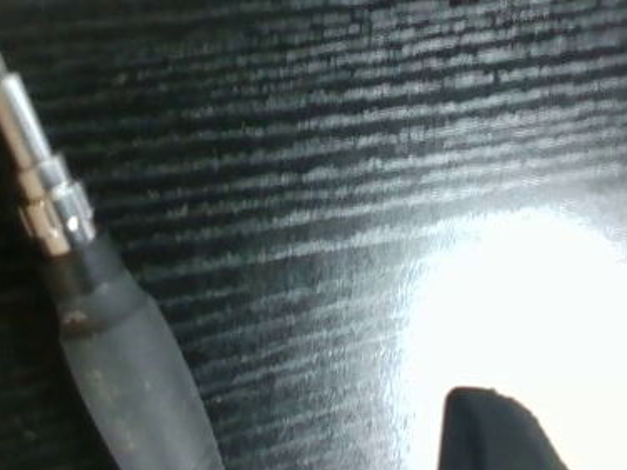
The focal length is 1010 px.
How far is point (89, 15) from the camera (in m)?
0.20
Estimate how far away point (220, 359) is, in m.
0.22
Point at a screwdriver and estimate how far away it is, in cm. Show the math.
Location: (127, 365)
Edges: (64, 353), (158, 309)
Size in pixels = sqrt((158 - 64)^2 + (353 - 309)^2) = 104 px
True size ≈ 2.0 cm
Distance = focal length * true size / size in pixels = 1010 * 2.0 / 104 = 19.4 cm
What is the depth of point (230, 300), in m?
0.22
